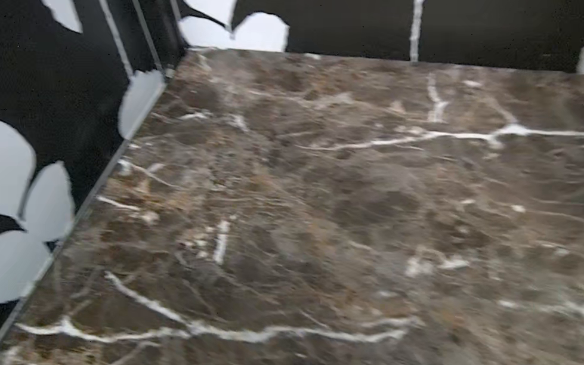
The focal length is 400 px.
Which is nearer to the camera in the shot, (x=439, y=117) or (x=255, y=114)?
(x=439, y=117)

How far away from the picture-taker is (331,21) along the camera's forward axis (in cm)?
46.5

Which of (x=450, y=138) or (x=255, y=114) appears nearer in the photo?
(x=450, y=138)

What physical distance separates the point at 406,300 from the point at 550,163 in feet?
0.57

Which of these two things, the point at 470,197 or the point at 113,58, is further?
the point at 113,58

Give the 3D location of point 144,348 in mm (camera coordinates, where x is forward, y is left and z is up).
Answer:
(264, 103, -108)

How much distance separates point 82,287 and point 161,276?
0.06 m

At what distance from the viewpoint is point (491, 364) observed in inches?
9.62

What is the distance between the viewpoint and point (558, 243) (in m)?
0.30

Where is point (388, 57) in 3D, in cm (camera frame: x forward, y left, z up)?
(47.6, -10.7, 13.0)

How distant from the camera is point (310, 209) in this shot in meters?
0.33

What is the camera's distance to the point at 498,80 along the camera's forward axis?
41.7 cm

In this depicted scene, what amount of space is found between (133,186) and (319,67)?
9.10 inches

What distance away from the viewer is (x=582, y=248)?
0.958 feet

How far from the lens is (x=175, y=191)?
356 mm

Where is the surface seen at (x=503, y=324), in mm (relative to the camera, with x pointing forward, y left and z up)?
(260, -137, -87)

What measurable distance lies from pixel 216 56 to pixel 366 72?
177 millimetres

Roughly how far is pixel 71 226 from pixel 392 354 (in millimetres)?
281

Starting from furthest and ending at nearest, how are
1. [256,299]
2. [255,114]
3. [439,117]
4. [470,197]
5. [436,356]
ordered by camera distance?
1. [255,114]
2. [439,117]
3. [470,197]
4. [256,299]
5. [436,356]

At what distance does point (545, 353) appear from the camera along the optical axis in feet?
0.81

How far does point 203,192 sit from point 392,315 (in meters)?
0.18

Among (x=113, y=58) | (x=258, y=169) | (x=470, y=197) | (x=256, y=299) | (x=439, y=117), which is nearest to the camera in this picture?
(x=256, y=299)

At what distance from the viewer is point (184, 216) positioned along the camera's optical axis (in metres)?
0.34
